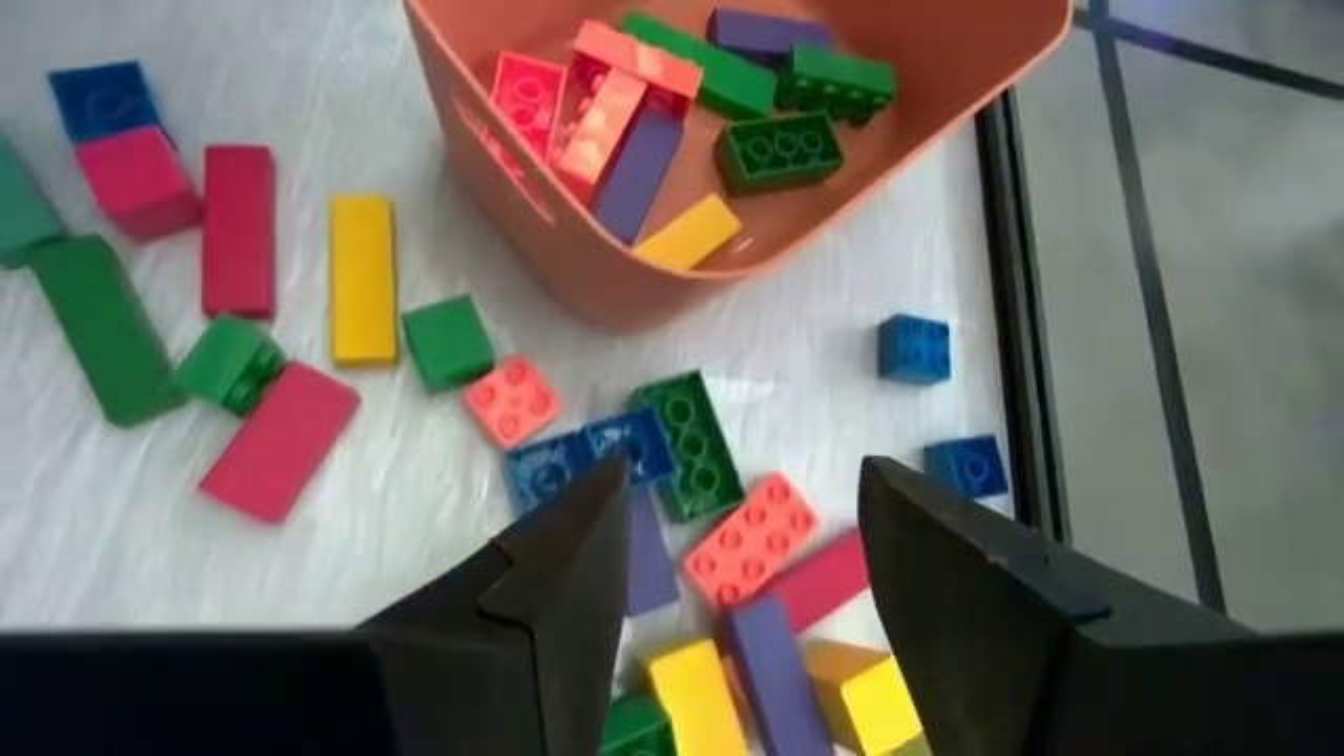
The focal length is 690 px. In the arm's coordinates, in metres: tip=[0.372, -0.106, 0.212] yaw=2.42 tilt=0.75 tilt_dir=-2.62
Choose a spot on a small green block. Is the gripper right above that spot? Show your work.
Small green block: pixel (446, 332)
Spot straight below the gripper: (558, 577)
Offset right in the picture ≈ -0.056 m
Offset up in the picture ≈ 0.094 m
Picture right, in the arm's axes = (cos(yaw), sin(yaw)) = (cos(2.42), sin(2.42)) = (-0.751, 0.661)
Picture up, in the arm's axes = (-sin(yaw), cos(yaw)) = (-0.661, -0.751)
Move = offset right × picture right + offset up × picture up = -0.056 × (-0.751, 0.661) + 0.094 × (-0.661, -0.751) = (-0.020, -0.108) m
Goal = tip + move = (0.372, -0.106) + (-0.020, -0.108) = (0.352, -0.214) m
Length of the move = √((-0.020)² + (-0.108)²) = 0.110 m
Lined up (within 0.02 m)? 0.110 ≥ 0.02, so no
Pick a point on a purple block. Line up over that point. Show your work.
Purple block: pixel (786, 710)
Spot straight below the gripper: (558, 577)
Offset right in the picture ≈ 0.088 m
Offset up in the picture ≈ -0.052 m
Picture right, in the arm's axes = (cos(yaw), sin(yaw)) = (cos(2.42), sin(2.42)) = (-0.751, 0.661)
Picture up, in the arm's axes = (-sin(yaw), cos(yaw)) = (-0.661, -0.751)
Move = offset right × picture right + offset up × picture up = 0.088 × (-0.751, 0.661) + (-0.052) × (-0.661, -0.751) = (-0.032, 0.097) m
Goal = tip + move = (0.372, -0.106) + (-0.032, 0.097) = (0.340, -0.009) m
Length of the move = √((-0.032)² + 0.097²) = 0.102 m
Lined up before moving (within 0.02 m)? 0.102 ≥ 0.02, so no
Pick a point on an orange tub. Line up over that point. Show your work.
Orange tub: pixel (962, 45)
Spot straight below the gripper: (558, 577)
Offset right in the picture ≈ 0.174 m
Offset up in the picture ≈ 0.253 m
Picture right, in the arm's axes = (cos(yaw), sin(yaw)) = (cos(2.42), sin(2.42)) = (-0.751, 0.661)
Picture up, in the arm's axes = (-sin(yaw), cos(yaw)) = (-0.661, -0.751)
Move = offset right × picture right + offset up × picture up = 0.174 × (-0.751, 0.661) + 0.253 × (-0.661, -0.751) = (-0.298, -0.075) m
Goal = tip + move = (0.372, -0.106) + (-0.298, -0.075) = (0.074, -0.181) m
Length of the move = √((-0.298)² + (-0.075)²) = 0.307 m
Lined up before moving (within 0.02 m)? 0.307 ≥ 0.02, so no
